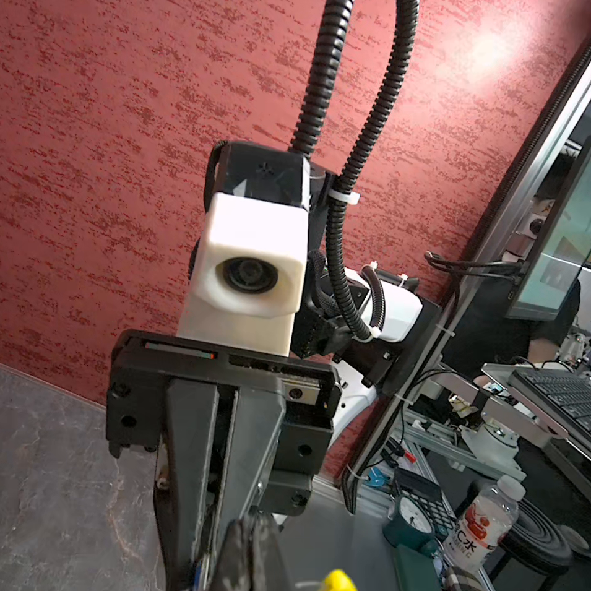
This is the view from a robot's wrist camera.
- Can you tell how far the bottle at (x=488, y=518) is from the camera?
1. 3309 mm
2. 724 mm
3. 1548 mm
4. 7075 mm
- 2
